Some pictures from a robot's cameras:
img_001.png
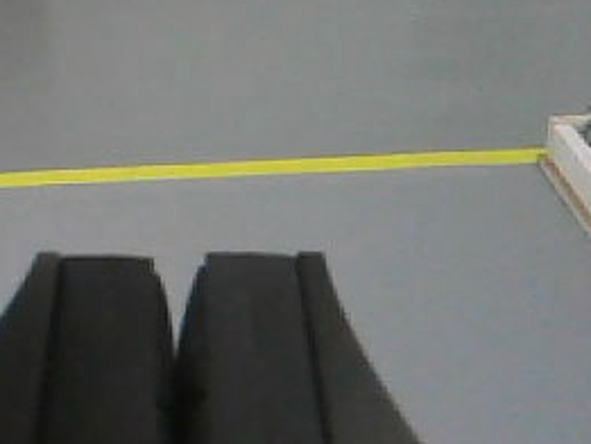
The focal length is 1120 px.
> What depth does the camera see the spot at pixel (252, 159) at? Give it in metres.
Maybe 2.12 m.
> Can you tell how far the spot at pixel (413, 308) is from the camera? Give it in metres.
Roughly 1.71 m.
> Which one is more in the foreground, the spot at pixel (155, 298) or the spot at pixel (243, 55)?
That's the spot at pixel (155, 298).
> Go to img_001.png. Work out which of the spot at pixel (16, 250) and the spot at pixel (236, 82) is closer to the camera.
The spot at pixel (16, 250), by the look of it.
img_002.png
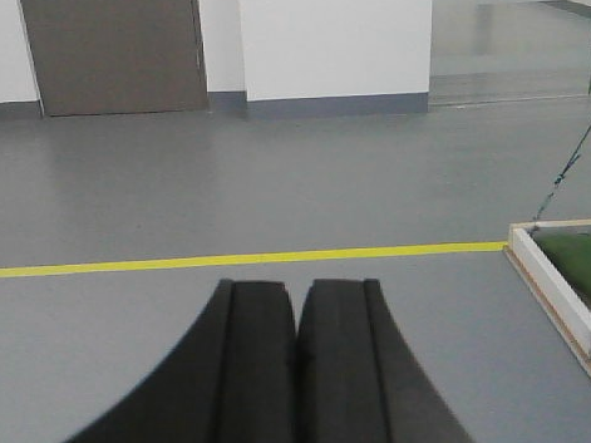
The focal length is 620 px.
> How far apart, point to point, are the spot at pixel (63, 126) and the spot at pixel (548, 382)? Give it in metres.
It comes to 2.74 m.
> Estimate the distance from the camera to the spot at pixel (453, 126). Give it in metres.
2.97 m from the camera.
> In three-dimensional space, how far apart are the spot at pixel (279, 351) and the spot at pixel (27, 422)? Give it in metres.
Straight line: 1.46 m.
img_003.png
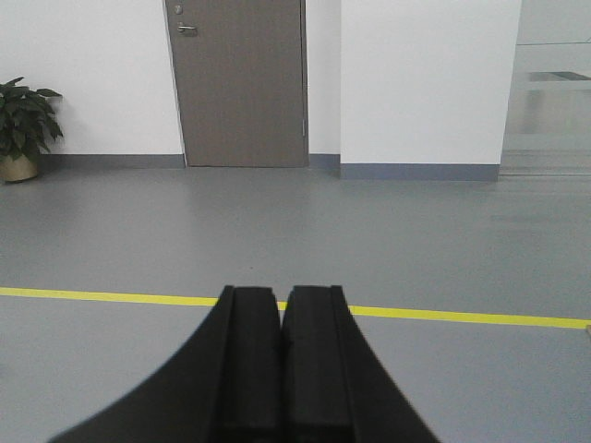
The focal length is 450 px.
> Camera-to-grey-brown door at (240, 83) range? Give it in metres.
Somewhere near 3.07 m.
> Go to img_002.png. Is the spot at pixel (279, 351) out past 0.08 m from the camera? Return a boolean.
True
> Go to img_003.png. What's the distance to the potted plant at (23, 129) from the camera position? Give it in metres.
That's 3.04 m.
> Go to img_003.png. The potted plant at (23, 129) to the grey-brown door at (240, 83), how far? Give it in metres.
Around 1.47 m, point to point.
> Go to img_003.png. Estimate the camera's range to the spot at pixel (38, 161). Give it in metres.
3.30 m, roughly.
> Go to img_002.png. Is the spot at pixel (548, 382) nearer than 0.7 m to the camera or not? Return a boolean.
False
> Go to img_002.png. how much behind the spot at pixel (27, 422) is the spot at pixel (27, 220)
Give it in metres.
Close to 0.89 m.
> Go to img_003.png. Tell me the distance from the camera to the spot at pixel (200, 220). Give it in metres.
I'd estimate 2.45 m.
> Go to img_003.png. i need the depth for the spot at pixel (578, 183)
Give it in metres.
Depth: 2.69 m.
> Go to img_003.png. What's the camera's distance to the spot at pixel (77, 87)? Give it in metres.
Close to 3.26 m.
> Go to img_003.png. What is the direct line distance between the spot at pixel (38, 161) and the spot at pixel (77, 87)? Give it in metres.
I get 0.60 m.
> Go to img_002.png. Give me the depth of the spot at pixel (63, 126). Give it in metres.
Its depth is about 3.29 m.
